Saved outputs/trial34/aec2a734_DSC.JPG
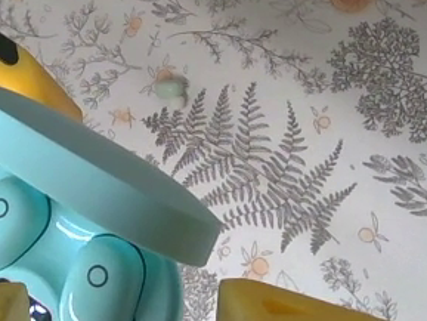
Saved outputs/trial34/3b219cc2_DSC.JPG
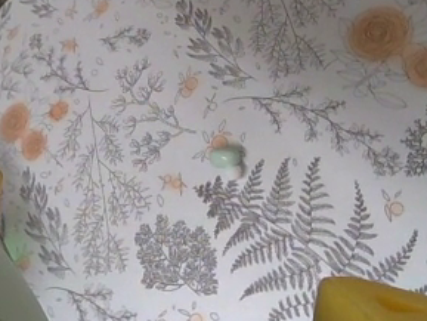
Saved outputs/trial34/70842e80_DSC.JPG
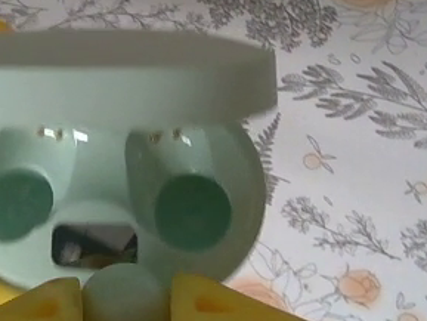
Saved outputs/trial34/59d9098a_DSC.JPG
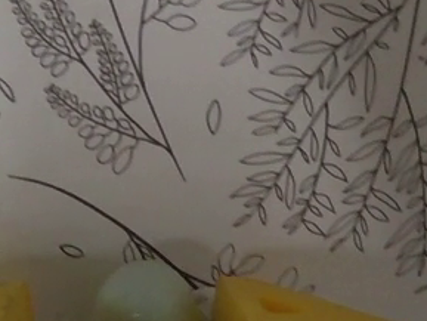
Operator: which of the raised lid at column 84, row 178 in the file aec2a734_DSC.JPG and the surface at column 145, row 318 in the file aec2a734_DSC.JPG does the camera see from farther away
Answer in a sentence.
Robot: Depth comparison of the raised lid at column 84, row 178 in the file aec2a734_DSC.JPG and the surface at column 145, row 318 in the file aec2a734_DSC.JPG: the farther is the surface at column 145, row 318 in the file aec2a734_DSC.JPG.
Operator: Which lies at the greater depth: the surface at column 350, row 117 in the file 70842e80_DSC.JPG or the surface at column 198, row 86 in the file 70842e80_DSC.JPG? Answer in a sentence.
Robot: Of the surface at column 350, row 117 in the file 70842e80_DSC.JPG and the surface at column 198, row 86 in the file 70842e80_DSC.JPG, the camera is farther from the surface at column 350, row 117 in the file 70842e80_DSC.JPG.
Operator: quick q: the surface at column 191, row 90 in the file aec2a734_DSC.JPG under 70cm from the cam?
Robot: yep
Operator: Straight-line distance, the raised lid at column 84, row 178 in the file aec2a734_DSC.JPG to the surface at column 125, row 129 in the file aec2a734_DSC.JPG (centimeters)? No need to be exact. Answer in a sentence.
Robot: The raised lid at column 84, row 178 in the file aec2a734_DSC.JPG and the surface at column 125, row 129 in the file aec2a734_DSC.JPG sit about 36cm from each other.
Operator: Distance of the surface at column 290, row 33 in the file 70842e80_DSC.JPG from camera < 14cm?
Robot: nope
